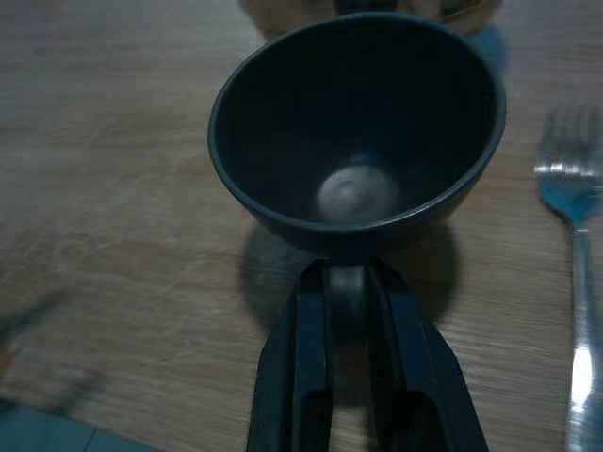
Measured from the camera, the closer of the spot at (x=98, y=294) and the fork @ (x=576, y=244) is the fork @ (x=576, y=244).
The z-distance from the camera to the spot at (x=98, y=143) is 26.0 cm.
In this image, the depth of the spot at (x=427, y=207) is roughly 10.0 cm.
